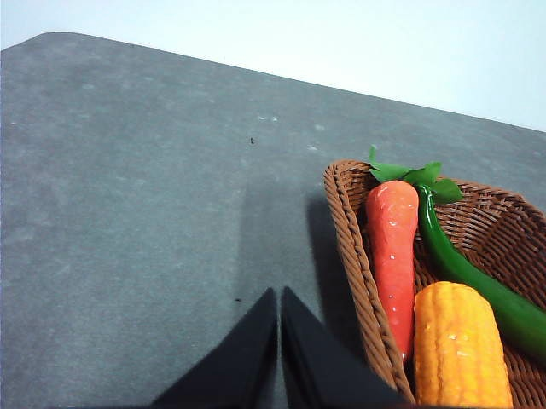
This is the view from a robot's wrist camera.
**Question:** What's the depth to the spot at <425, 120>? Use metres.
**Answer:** Roughly 0.691m from the viewpoint.

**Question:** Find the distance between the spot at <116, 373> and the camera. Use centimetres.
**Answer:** Somewhere near 21.0cm.

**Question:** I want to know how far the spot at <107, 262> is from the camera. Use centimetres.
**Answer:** Looks like 27.1cm.

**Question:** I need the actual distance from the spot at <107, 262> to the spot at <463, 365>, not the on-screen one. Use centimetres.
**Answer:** My estimate is 22.9cm.

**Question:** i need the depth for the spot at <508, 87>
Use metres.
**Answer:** It's roughly 0.748m from the lens.

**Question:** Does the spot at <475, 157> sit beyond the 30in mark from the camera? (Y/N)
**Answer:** N

